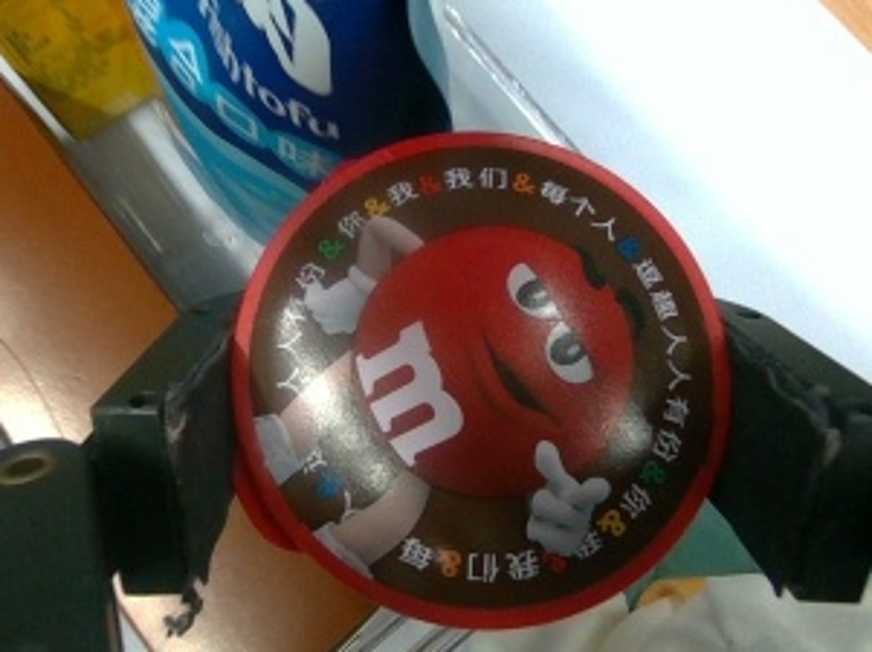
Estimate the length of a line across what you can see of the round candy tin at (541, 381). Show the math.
Physical size ≈ 6.5 cm
Opposite edges: (236, 381), (725, 381)
Size in the image = 725 - 236 = 489 px
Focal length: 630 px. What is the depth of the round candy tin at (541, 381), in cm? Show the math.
Depth = focal length × physical size / size in the image = 630 × 6.5 / 489 = 8.4 cm
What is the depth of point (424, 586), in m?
0.079
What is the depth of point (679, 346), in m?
0.084
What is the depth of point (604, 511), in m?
0.082
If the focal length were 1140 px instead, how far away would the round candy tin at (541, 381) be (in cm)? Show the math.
Depth = focal length × physical size / size in the image = 1140 × 6.5 / 489 = 15.2 cm
